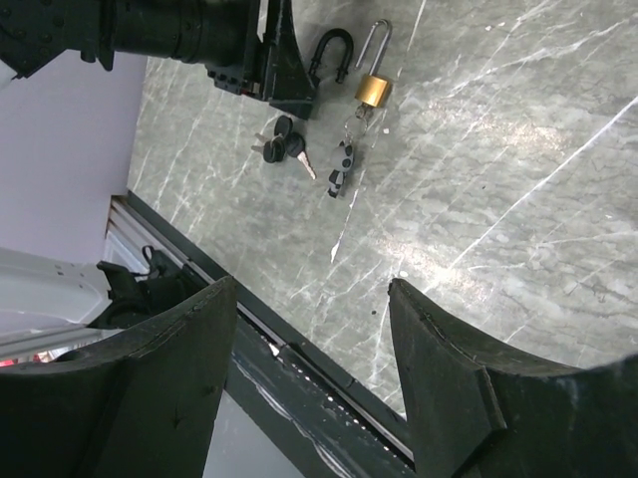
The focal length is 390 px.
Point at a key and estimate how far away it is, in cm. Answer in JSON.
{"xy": [295, 143], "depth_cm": 45.4}
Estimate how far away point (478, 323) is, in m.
0.341
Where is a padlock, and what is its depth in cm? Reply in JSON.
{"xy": [373, 90], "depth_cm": 38.3}
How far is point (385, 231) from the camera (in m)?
0.396
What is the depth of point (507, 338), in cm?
32.6
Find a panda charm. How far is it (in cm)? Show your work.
Pixel: (342, 158)
Edges: (340, 189), (343, 141)
Size in pixels = sqrt((343 - 340)^2 + (189 - 141)^2) = 48 px
True size ≈ 5.0 cm
Depth = focal length * true size / size in pixels = 390 * 5.0 / 48 = 40.6 cm
